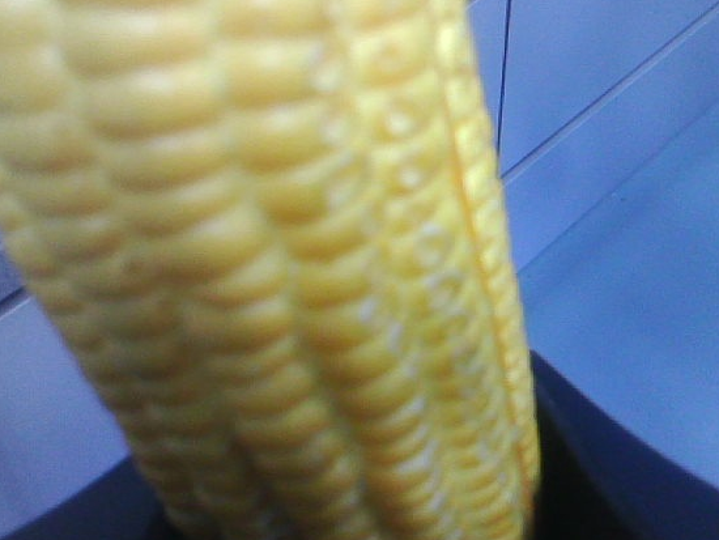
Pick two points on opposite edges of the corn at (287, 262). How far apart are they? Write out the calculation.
True size ≈ 5.3 cm
Edge pixels: (17, 262), (509, 262)
Size in pixels = 509 - 17 = 492 px
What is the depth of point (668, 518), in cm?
6.8
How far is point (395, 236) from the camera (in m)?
0.063
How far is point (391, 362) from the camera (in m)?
0.066
